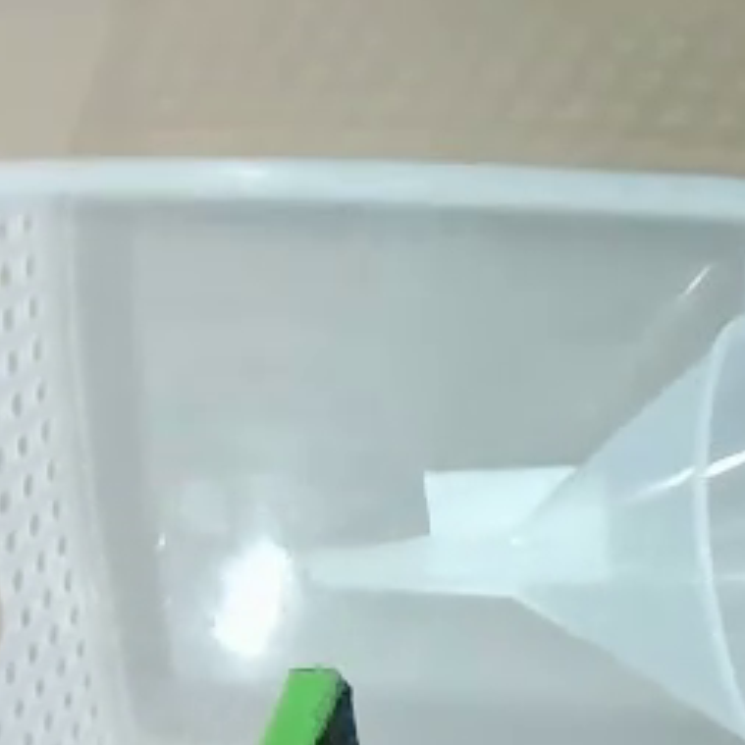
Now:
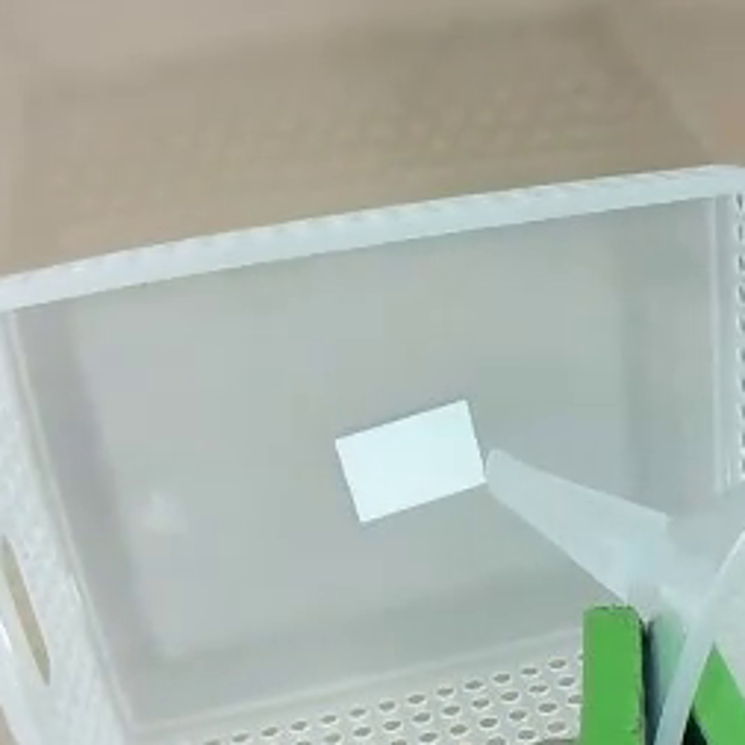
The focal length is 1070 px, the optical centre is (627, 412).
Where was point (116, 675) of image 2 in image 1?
[122, 673]
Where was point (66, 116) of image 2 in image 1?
out of view
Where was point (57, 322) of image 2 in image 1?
[120, 236]
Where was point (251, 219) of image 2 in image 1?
[366, 158]
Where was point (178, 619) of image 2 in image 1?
[200, 633]
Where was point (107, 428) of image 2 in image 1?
[154, 381]
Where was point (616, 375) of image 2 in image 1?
out of view
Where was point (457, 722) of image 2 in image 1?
out of view
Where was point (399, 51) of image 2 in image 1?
out of view
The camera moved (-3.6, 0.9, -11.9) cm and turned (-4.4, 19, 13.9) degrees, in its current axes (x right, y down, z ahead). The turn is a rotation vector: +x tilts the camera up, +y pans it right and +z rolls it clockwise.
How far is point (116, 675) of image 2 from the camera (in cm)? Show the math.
Same point in image 1: (122, 673)
Lens distortion: too large to triangulate
Depth ≈ 37.1 cm
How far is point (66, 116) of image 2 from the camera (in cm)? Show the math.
Same point in image 1: out of view, so can't triangulate
Depth ≈ 30.3 cm
